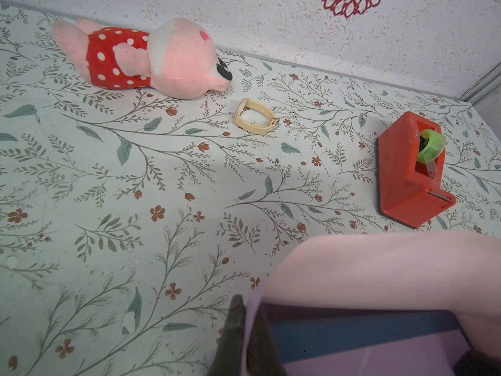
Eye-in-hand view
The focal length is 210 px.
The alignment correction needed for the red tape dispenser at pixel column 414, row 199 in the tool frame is 0.21 m right and 0.05 m down.
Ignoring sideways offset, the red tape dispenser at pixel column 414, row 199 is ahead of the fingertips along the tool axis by 0.17 m.
